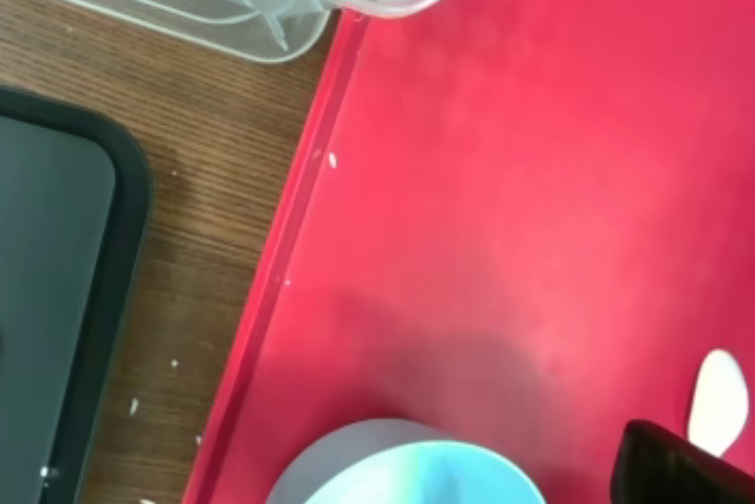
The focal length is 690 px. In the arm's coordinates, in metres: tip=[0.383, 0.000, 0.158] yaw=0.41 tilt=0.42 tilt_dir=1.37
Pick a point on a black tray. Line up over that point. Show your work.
Black tray: pixel (26, 256)
Spot straight below the gripper: (168, 250)
Gap right in the image ≈ -0.051 m
Gap up in the image ≈ -0.001 m
Image right, in the arm's axes = (cos(yaw), sin(yaw)) = (cos(0.41), sin(0.41)) = (0.917, 0.399)
Image up, in the arm's axes = (-sin(yaw), cos(yaw)) = (-0.399, 0.917)
Move = gap right * image right + gap up * image up = -0.051 * (0.917, 0.399) + (-0.001) * (-0.399, 0.917) = (-0.046, -0.021) m
Target = tip + move = (0.383, 0.000) + (-0.046, -0.021) = (0.337, -0.021) m
Distance to move = sqrt((-0.046)^2 + (-0.021)^2) = 0.051 m
Lined up before moving (within 0.02 m)? 0.051 >= 0.02, so no
